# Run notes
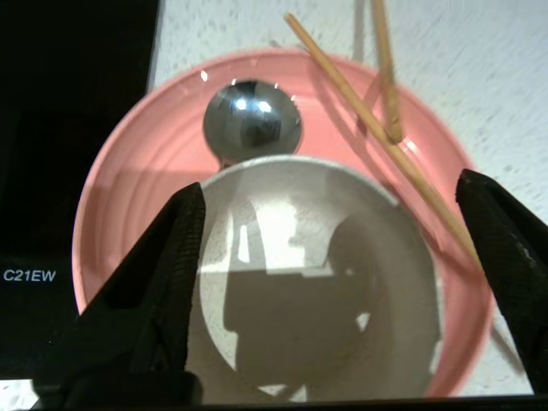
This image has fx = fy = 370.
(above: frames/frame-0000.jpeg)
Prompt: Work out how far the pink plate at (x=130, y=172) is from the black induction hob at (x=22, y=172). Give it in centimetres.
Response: I'd say 5.5 cm.

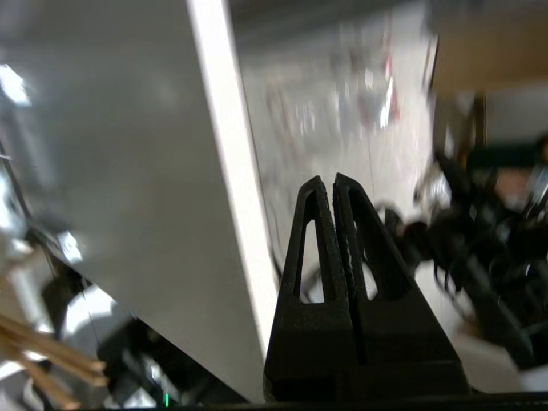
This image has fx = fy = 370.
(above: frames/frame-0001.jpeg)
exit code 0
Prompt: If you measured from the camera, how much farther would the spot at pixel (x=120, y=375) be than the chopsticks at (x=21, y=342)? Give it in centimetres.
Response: The gap is 41.5 cm.

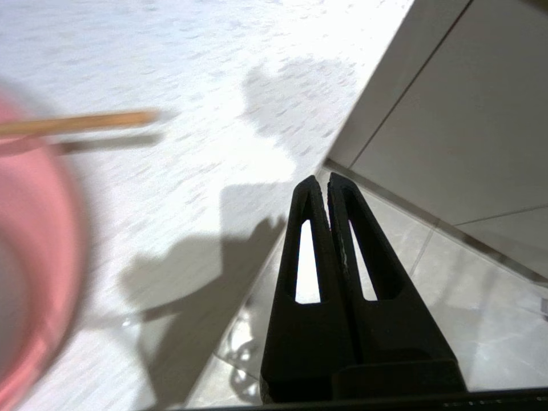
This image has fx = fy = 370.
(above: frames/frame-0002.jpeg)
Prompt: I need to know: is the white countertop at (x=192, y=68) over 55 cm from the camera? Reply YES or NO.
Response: NO

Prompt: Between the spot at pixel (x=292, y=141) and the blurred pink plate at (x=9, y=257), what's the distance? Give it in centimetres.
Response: Around 17.9 cm.

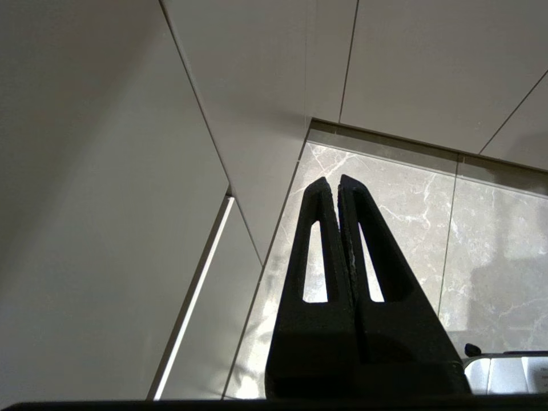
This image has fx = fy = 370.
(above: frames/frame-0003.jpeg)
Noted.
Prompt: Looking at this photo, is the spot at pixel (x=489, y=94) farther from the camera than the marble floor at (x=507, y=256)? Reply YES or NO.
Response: NO

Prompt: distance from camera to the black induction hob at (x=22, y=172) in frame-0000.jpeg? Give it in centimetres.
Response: About 19.3 cm.

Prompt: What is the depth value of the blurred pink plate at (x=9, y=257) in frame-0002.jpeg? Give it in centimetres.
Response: The camera is 22.1 cm from the blurred pink plate at (x=9, y=257) in frame-0002.jpeg.

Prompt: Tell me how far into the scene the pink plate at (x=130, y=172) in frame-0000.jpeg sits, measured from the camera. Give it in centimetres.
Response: I'd say 18.7 cm.

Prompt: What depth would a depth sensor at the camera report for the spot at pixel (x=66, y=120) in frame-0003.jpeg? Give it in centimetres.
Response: It's 17.4 cm away.

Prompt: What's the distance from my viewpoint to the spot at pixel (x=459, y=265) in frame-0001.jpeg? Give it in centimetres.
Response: Approximately 50.4 cm.

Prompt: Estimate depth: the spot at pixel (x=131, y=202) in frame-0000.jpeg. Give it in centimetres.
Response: Around 18.7 cm.

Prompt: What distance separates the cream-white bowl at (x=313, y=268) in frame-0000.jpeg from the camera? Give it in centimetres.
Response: 19.2 cm from the camera.

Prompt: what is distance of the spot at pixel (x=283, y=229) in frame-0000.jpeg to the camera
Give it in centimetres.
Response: Roughly 19.5 cm from the viewpoint.

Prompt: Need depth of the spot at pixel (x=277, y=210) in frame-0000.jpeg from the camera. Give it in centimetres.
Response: 19.4 cm or so.

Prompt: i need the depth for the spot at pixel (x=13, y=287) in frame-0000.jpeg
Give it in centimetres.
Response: About 17.6 cm.

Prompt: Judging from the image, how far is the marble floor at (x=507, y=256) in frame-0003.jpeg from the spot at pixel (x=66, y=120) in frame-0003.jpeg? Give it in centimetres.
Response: approx 89.8 cm

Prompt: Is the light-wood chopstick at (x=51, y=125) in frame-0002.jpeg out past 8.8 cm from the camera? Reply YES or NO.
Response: YES

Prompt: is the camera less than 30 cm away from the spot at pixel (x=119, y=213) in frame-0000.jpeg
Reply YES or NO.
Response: YES

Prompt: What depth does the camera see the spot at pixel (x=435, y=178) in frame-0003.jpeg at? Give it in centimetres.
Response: Around 85.5 cm.

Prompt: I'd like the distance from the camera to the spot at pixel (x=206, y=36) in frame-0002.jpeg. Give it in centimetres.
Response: Approximately 25.6 cm.

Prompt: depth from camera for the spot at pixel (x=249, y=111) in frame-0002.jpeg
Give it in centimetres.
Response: I'd estimate 24.4 cm.

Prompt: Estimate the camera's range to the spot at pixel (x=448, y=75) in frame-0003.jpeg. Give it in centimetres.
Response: Approximately 62.0 cm.

